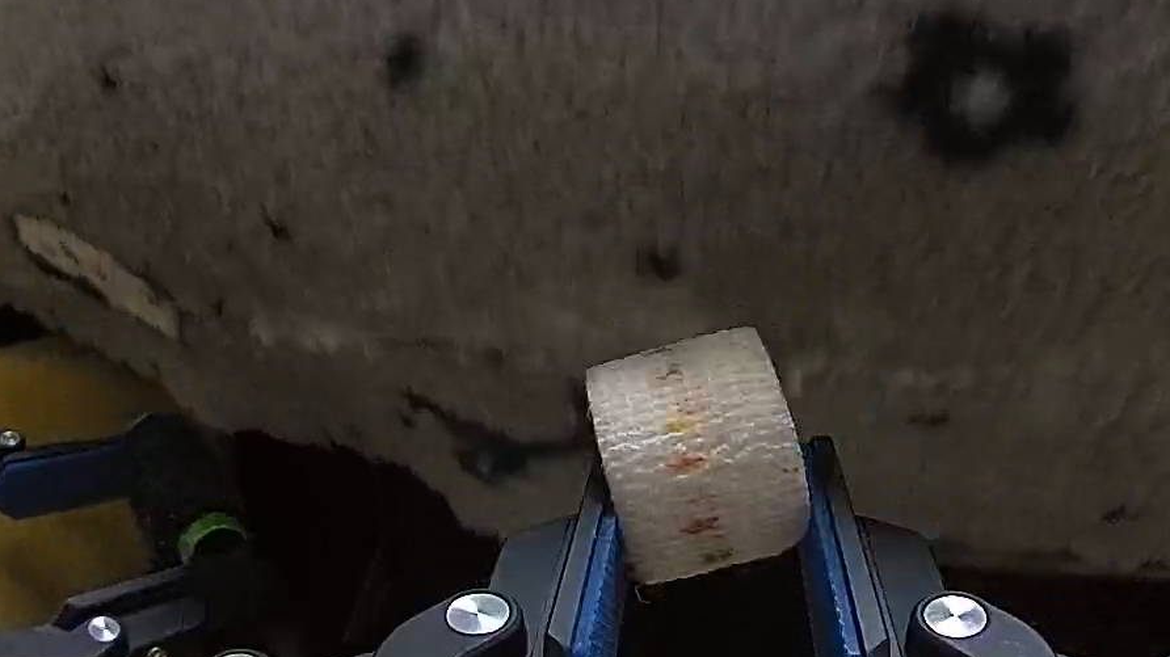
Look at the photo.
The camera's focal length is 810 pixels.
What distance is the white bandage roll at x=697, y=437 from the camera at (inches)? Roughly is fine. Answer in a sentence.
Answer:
Relative to the camera, the white bandage roll at x=697, y=437 sits at a depth of 4 inches.
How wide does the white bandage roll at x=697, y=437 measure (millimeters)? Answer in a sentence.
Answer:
The estimated width of the white bandage roll at x=697, y=437 is 24 millimeters.
